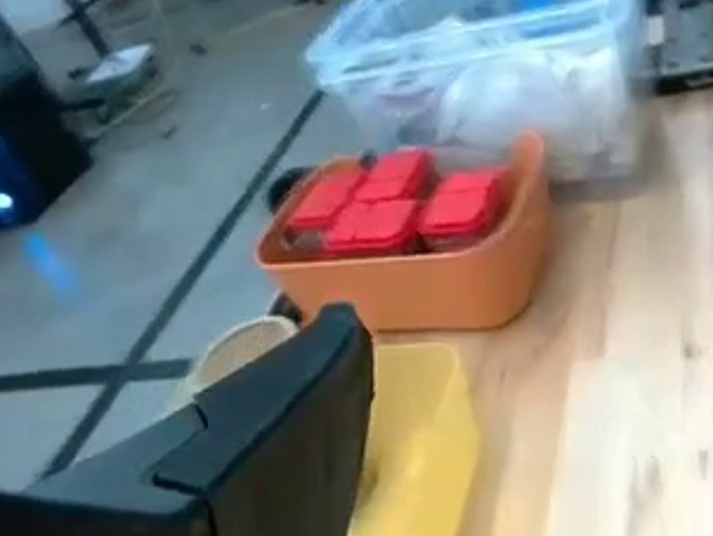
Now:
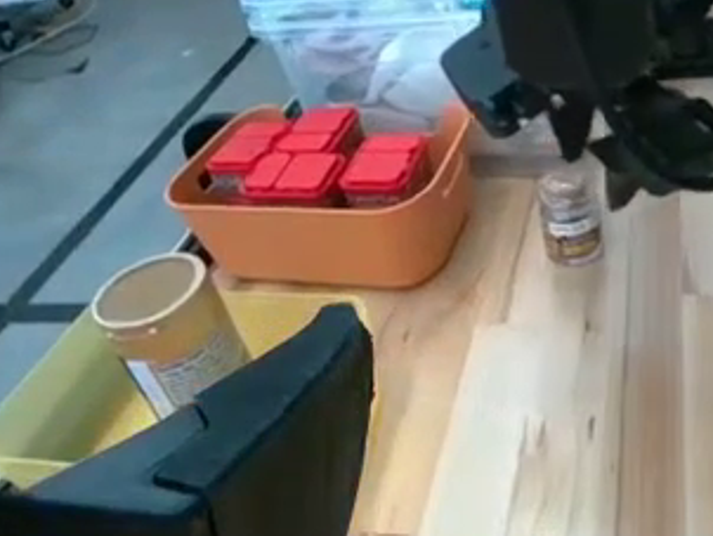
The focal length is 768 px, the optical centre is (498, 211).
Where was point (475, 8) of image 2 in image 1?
[537, 35]
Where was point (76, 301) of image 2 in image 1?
[183, 356]
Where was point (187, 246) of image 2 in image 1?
[278, 307]
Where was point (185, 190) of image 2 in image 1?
[272, 249]
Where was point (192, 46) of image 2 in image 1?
[269, 99]
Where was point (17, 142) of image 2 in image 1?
[119, 209]
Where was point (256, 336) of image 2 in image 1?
hidden
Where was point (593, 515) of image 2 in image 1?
out of view
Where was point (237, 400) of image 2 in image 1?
on the gripper
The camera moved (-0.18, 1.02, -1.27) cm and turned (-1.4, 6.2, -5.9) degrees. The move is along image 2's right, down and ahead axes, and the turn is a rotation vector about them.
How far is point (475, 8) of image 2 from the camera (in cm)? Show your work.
Match in image 1: (537, 35)
Lens distortion: small
Corrected for the turn = (537, 35) rotated by (1.4, -6.2, 5.9) degrees = (473, 16)
Parallax in y = 16 - 8 = 8 px, too small to triangulate
Estimated depth ~ 56.8 cm
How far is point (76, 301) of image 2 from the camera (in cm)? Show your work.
Match in image 1: (183, 356)
Lens distortion: small
Corrected for the turn = (183, 356) rotated by (1.4, -6.2, 5.9) degrees = (69, 305)
Parallax in x = 69 - 76 = -7 px, too small to triangulate
Estimated depth ~ 206.8 cm
